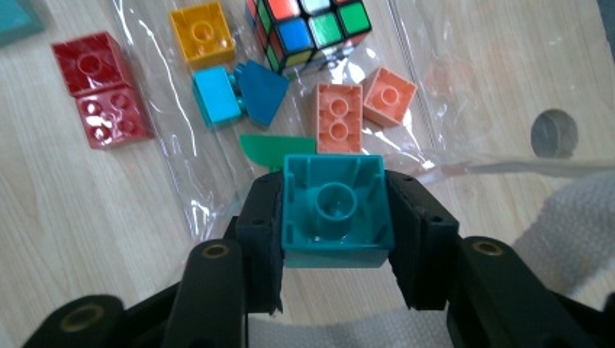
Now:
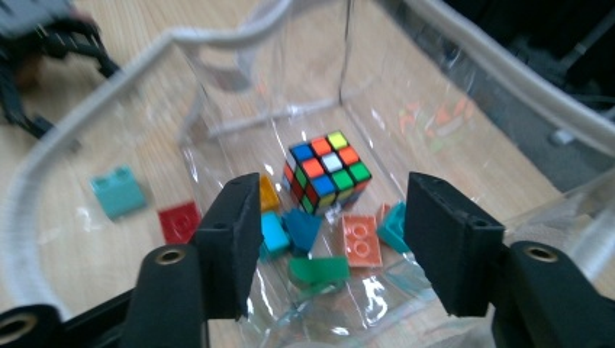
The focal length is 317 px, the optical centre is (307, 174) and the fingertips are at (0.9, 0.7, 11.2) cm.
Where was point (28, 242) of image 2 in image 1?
out of view
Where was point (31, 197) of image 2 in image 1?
out of view
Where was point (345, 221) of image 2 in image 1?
[321, 91]
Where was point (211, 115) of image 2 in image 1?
out of view
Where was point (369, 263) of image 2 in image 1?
[345, 148]
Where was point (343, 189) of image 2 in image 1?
[324, 45]
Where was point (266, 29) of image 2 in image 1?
out of view
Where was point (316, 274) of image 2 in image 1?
[274, 157]
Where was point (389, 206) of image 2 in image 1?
[386, 72]
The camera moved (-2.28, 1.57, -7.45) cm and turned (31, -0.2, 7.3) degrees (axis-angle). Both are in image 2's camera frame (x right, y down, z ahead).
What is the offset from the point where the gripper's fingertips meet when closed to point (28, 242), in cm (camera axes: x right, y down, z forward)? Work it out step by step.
Same point in image 1: out of view, so can't triangulate
Estimated depth ≈ 13.2 cm
Right of the camera = (x - centre x) · depth / focal length = (28 - 307) · 13.2 / 317 = -11.6 cm
Down from the camera = (y - centre y) · depth / focal length = (242 - 174) · 13.2 / 317 = 2.8 cm
Offset = (right, down, depth) - fingertips = (-11.6, 2.8, 13.2) - (0.9, 0.7, 11.2) = (-12.5, 2.1, 2.0) cm
Between the fingers? no
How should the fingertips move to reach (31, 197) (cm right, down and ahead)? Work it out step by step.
Same point in image 1: out of view, so can't triangulate
Estimated depth ≈ 13.9 cm
Right of the camera = (x - centre x) · depth / focal length = (31 - 307) · 13.9 / 317 = -12.1 cm
Down from the camera = (y - centre y) · depth / focal length = (197 - 174) · 13.9 / 317 = 1.0 cm
Offset = (right, down, depth) - fingertips = (-12.1, 1.0, 13.9) - (0.9, 0.7, 11.2) = (-13.0, 0.3, 2.7) cm
Between the fingers? no
